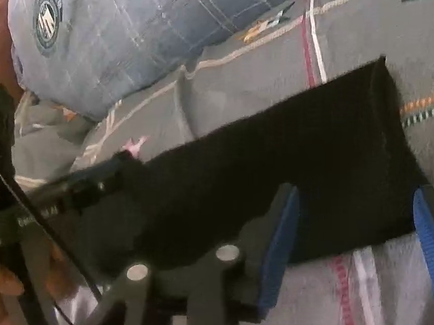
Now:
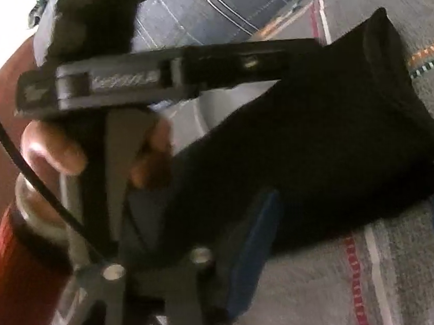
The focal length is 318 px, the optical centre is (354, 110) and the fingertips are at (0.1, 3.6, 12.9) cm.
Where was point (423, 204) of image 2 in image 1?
[404, 236]
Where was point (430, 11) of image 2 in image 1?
[423, 64]
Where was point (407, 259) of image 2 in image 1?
[389, 278]
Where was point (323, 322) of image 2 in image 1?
out of view
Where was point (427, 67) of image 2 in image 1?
[417, 118]
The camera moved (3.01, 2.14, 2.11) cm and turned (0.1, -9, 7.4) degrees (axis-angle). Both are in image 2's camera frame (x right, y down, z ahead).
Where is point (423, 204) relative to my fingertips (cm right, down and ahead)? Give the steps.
Same point in image 1: (404, 236)
Lens distortion: large, but it has little effect on this depth
Without the rotation = (404, 236) rotated by (-0.1, 9, -7.4) degrees = (474, 231)
Parallax in x = 474 - 423 = 51 px
Pixels from centre = 474 - 354 = 120 px
Depth = (focal length × move right - pixels from centre × move ahead) / parallax = (318 × 3.01 - 120 × 2.11) / 51 = (957.18 - 253.2) / 51 = 703.98 / 51 = 13.8 cm
Right of the camera ≈ 3.2 cm
Down from the camera ≈ 4.3 cm
Offset = (right, down, depth) - fingertips = (3.2, 4.3, 13.8) - (0.1, 3.6, 12.9) = (3.1, 0.7, 0.9) cm
Between the fingers? maybe
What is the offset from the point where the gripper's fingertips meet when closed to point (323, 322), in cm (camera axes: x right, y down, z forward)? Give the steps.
Same point in image 1: out of view, so can't triangulate
Estimated depth ≈ 12.4 cm
Right of the camera ≈ -1.4 cm
Down from the camera ≈ 9.9 cm
Offset = (right, down, depth) - fingertips = (-1.4, 9.9, 12.4) - (0.1, 3.6, 12.9) = (-1.5, 6.3, -0.5) cm
Between the fingers? no
